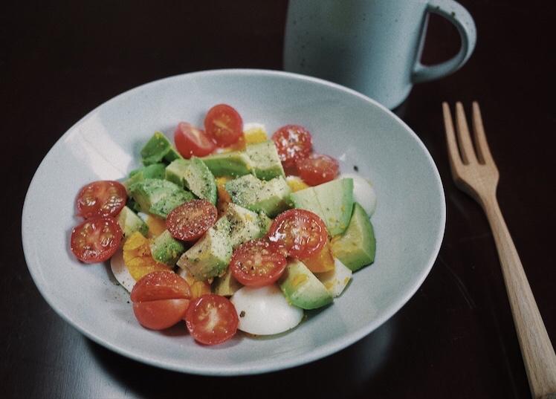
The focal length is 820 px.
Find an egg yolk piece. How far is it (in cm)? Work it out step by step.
Position in the image: (140, 257)
Opposite edges: (127, 238), (151, 272)
Span in pixels = √((151 − 127)² + (272 − 238)²) = 42 px
Real span ≈ 2.1 cm
Depth = focal length × real span / span in pixels = 820 × 2.1 / 42 = 41.0 cm
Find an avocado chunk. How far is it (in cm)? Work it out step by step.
Position in the image: (356, 241)
Opposite edges: (351, 270), (361, 206)
Span in pixels = √((361 − 351)² + (270 − 206)²) = 65 px
Real span ≈ 3.2 cm
Depth = focal length × real span / span in pixels = 820 × 3.2 / 65 = 40.4 cm
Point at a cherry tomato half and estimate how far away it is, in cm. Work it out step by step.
Position in the image: (160, 287)
Opposite edges: (131, 290), (189, 285)
Span in pixels = √((189 − 131)² + (290 − 285)²) = 58 px
Real span ≈ 2.7 cm
Depth = focal length × real span / span in pixels = 820 × 2.7 / 58 = 38.2 cm
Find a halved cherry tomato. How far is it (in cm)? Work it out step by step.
Position in the image: (160, 299)
Opposite edges: (137, 319), (183, 279)
Span in pixels = √((183 − 137)² + (319 − 279)²) = 61 px
Real span ≈ 2.9 cm
Depth = focal length × real span / span in pixels = 820 × 2.9 / 61 = 39.0 cm
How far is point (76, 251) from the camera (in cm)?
40.6
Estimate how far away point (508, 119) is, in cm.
54.4
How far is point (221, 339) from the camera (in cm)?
37.4
